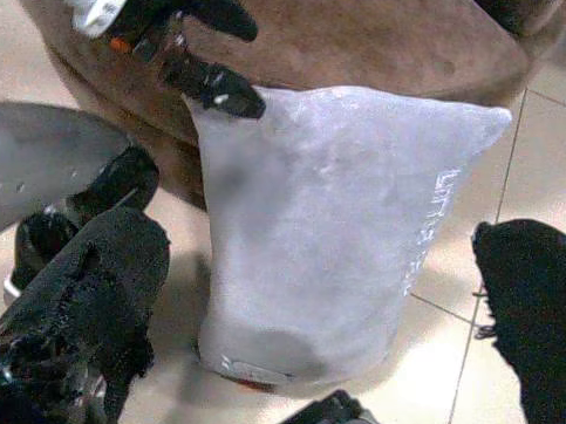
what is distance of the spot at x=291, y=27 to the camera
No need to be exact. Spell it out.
forty-two centimetres

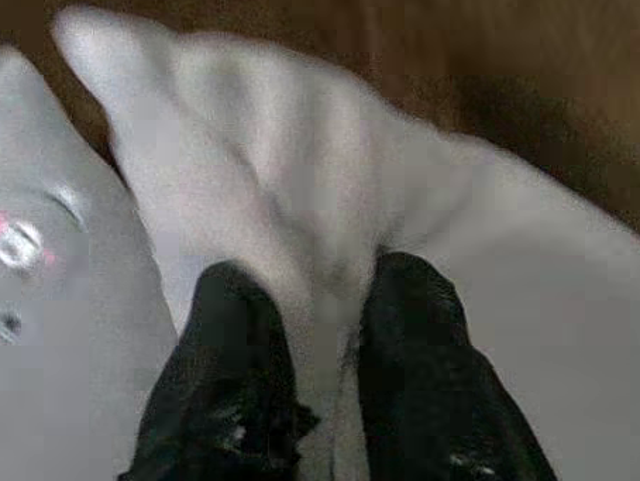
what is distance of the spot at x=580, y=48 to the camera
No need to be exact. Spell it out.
twenty-five centimetres

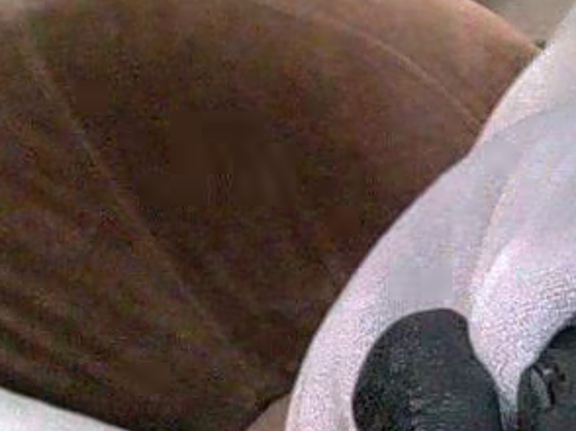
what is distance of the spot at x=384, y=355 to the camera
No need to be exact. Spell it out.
eight centimetres

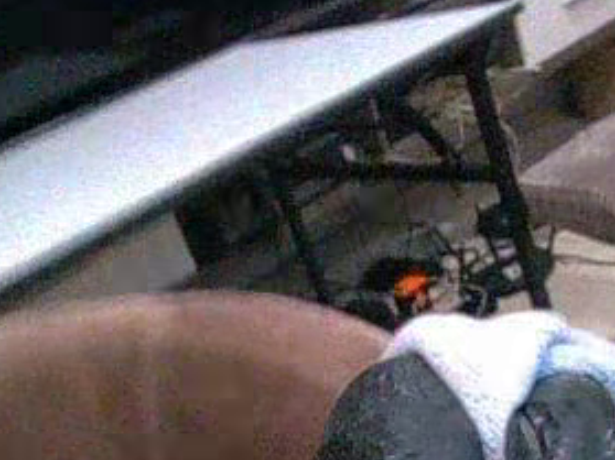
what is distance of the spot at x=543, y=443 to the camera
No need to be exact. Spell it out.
seven centimetres

